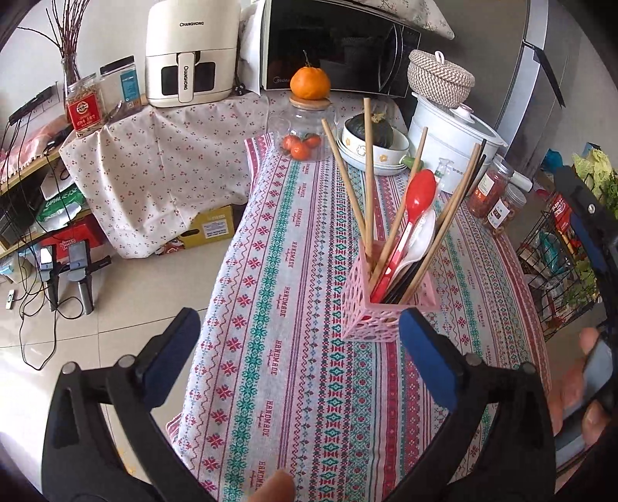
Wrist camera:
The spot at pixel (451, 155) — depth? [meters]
0.394 meters
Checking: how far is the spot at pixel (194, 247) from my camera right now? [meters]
0.692 meters
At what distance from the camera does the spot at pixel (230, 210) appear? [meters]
0.649 meters
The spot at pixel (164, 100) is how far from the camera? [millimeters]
418 millimeters
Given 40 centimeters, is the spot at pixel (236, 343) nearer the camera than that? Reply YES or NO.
YES
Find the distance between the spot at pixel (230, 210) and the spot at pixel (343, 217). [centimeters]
37.9 centimeters
